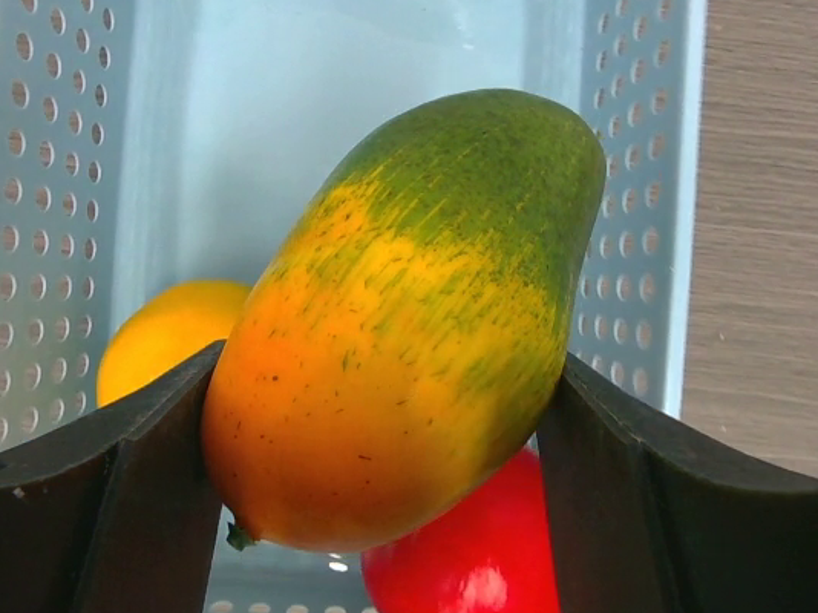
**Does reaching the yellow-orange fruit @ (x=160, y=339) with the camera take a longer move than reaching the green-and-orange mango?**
yes

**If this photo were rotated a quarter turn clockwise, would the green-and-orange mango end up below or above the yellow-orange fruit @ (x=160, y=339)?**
below

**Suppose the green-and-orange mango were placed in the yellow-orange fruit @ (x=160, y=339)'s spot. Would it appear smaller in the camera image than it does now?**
yes

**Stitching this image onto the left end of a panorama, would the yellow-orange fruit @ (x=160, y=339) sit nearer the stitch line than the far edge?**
no

